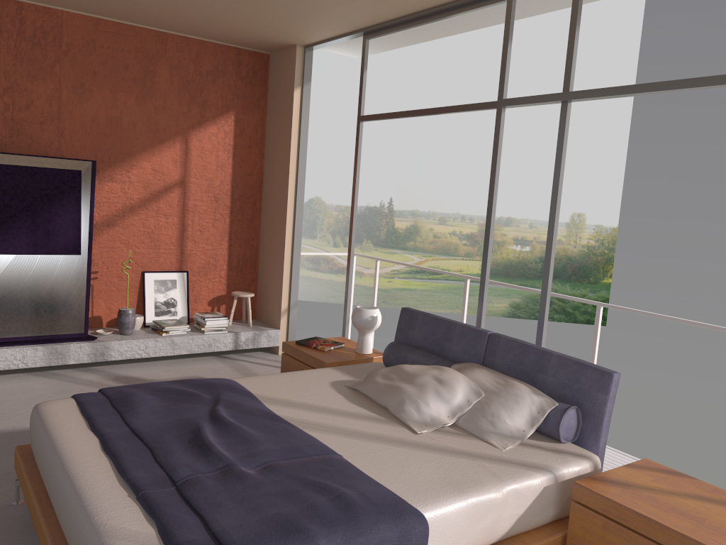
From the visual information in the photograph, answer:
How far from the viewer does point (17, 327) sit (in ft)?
17.2

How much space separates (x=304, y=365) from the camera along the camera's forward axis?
4.55 meters

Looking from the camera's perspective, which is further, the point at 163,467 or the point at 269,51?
the point at 269,51

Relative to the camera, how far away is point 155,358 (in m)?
6.14

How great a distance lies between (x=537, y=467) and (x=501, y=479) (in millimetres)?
245

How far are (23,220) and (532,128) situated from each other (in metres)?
20.0

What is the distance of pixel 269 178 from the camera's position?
675 centimetres

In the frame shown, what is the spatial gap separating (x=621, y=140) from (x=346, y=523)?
2285 centimetres

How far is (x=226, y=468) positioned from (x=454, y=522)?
0.91 meters

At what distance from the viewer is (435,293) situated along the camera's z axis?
2343 centimetres

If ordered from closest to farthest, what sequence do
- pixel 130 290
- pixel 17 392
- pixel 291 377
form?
pixel 291 377 → pixel 17 392 → pixel 130 290

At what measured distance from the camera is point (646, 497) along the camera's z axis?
259cm

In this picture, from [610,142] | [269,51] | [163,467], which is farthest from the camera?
[610,142]

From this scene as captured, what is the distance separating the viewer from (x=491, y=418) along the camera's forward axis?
316 centimetres

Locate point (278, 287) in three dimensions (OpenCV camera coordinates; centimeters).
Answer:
(-89, 16, 660)

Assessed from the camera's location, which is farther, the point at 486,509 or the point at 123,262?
the point at 123,262

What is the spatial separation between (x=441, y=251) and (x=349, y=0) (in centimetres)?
1880

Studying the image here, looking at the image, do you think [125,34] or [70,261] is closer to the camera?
[70,261]

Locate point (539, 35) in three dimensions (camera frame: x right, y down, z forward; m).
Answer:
(6.22, -8.35, 22.13)

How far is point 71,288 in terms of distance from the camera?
17.9ft

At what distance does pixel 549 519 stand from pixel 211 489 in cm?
150

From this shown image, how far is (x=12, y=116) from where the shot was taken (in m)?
5.42

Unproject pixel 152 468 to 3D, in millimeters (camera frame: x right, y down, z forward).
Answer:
(-830, 774, 2483)
